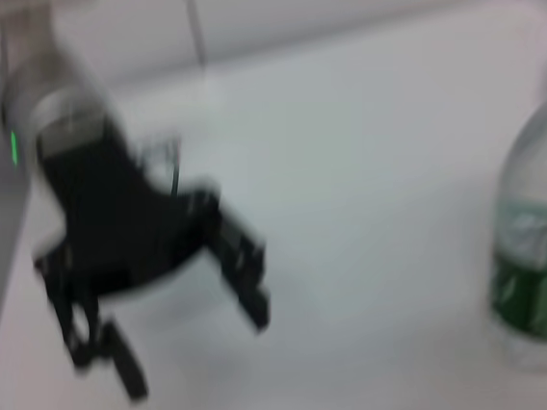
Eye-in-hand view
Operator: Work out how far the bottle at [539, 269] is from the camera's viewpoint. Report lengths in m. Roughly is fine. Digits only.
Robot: 0.29
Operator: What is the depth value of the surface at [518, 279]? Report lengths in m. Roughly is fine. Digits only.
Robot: 0.30
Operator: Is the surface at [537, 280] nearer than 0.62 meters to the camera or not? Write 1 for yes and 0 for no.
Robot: 1
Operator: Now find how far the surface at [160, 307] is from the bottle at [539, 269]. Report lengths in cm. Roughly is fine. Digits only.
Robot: 27
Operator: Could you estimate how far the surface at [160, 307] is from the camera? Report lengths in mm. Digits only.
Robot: 442
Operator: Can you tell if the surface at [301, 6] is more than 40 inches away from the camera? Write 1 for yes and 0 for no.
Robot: 0
